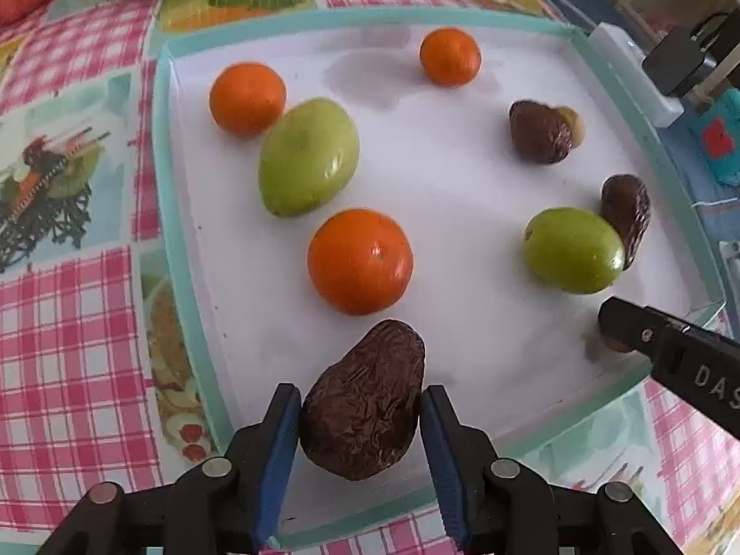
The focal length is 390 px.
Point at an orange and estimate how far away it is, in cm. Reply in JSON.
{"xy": [360, 261], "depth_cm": 13.0}
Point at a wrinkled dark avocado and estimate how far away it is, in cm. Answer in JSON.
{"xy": [362, 400], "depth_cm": 11.1}
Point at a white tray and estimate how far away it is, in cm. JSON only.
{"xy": [476, 19], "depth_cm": 19.8}
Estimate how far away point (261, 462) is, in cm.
7.9
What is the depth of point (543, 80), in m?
0.221
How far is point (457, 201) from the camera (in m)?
0.178
